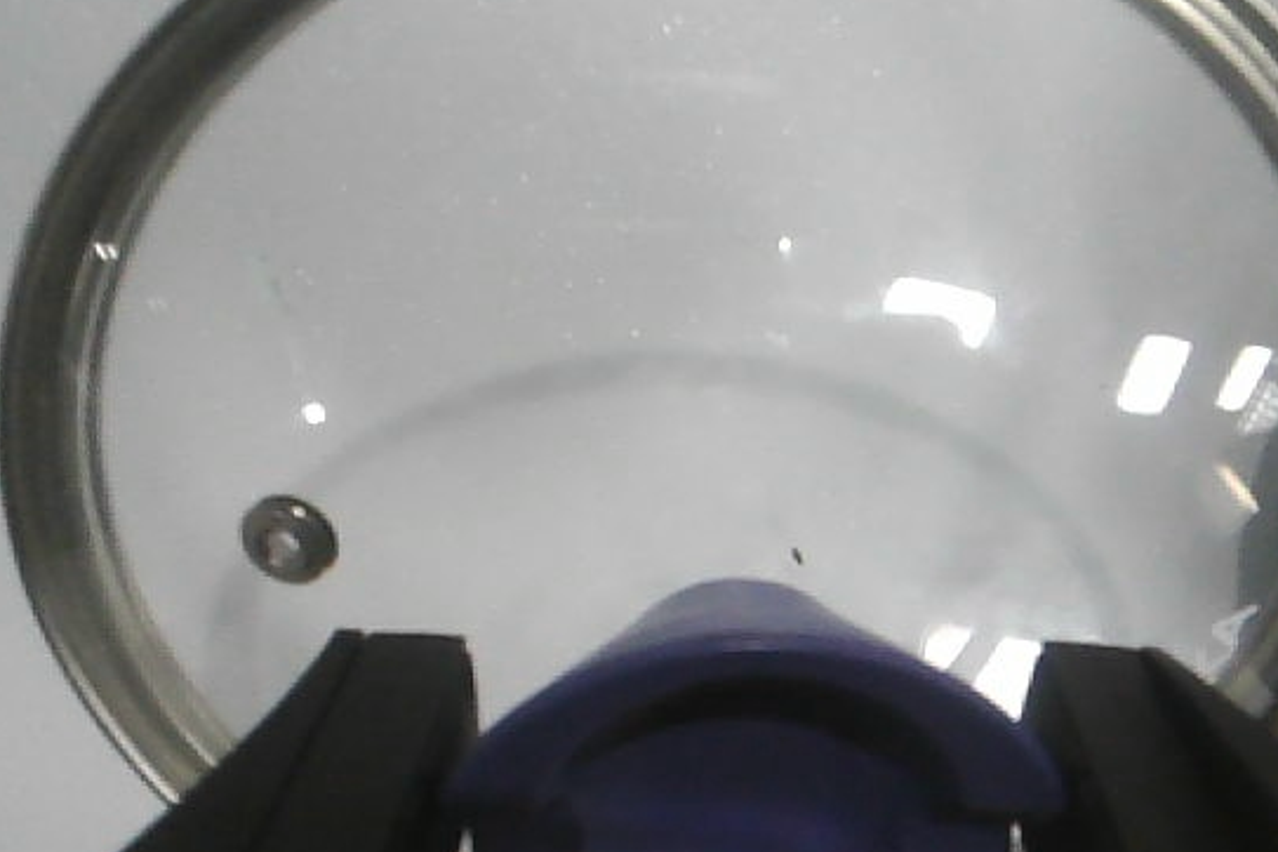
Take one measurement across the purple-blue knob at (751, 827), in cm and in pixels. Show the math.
Real size ≈ 4.6 cm
Edge pixels: (462, 827), (1013, 827)
Apparent size = 1013 − 462 = 551 px
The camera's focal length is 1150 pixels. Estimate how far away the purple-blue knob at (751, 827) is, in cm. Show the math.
Depth = focal length × real size ÷ apparent size = 1150 × 4.6 ÷ 551 = 9.6 cm
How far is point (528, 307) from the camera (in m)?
0.203
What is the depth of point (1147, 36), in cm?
20.6
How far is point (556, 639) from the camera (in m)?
0.213
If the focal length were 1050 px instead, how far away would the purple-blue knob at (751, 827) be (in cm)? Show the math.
Depth = focal length × real size ÷ apparent size = 1050 × 4.6 ÷ 551 = 8.8 cm
